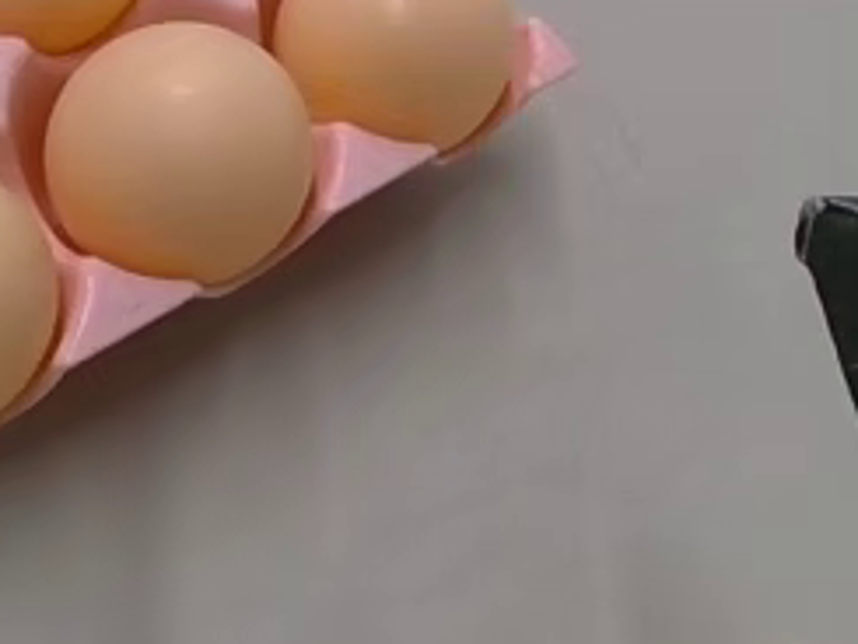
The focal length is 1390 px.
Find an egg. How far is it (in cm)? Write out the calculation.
Position in the image: (176, 155)
Edge pixels: (51, 128), (313, 172)
Size in pixels = √((313 − 51)² + (172 − 128)²) = 266 px
Physical size ≈ 3.8 cm
Distance from the camera = focal length × physical size / size in pixels = 1390 × 3.8 / 266 = 19.9 cm
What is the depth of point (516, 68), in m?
0.231
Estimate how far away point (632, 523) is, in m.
0.206
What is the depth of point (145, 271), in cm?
19.4
